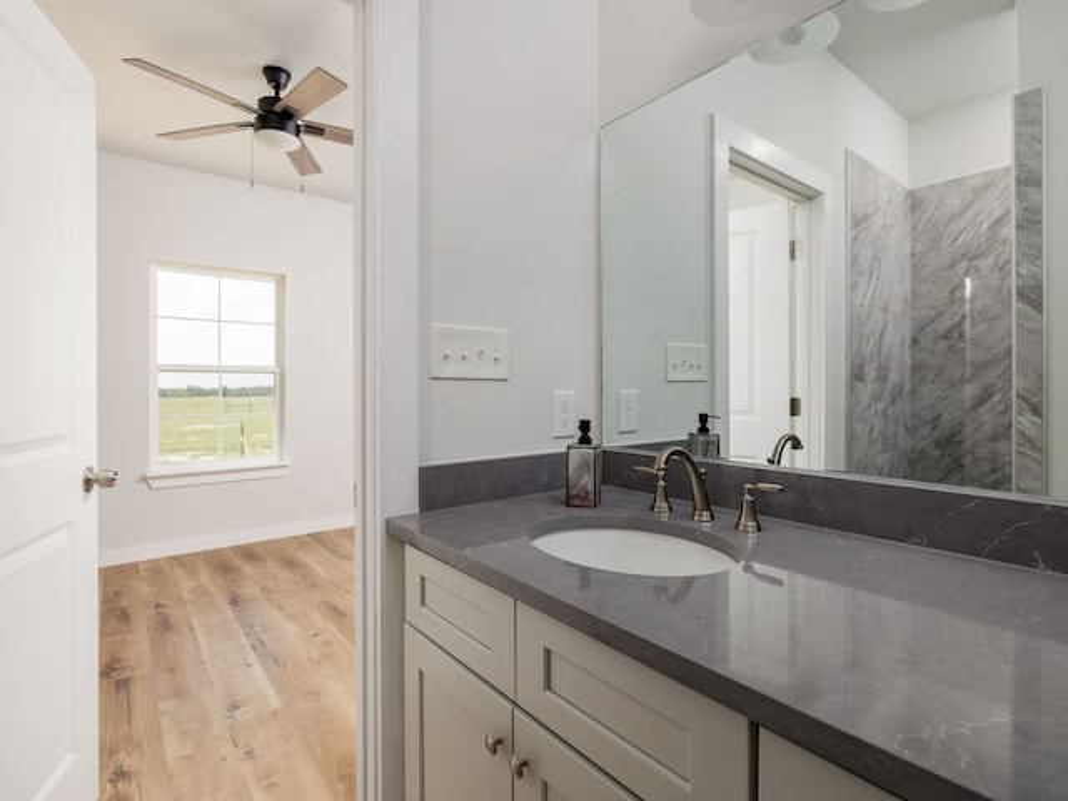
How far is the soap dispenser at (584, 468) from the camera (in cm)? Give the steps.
Edge pixels: (582, 418), (582, 508)
True size ≈ 20.5 cm
Size in pixels = 508 − 418 = 90 px
Focal length ≈ 560 px
Distance from the camera = focal length × true size / size in pixels = 560 × 20.5 / 90 = 127.6 cm
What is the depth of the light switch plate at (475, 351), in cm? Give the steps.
Edge pixels: (429, 351), (510, 351)
True size ≈ 18.8 cm
Size in pixels = 510 − 429 = 81 px
Distance from the camera = focal length × true size / size in pixels = 560 × 18.8 / 81 = 130.0 cm
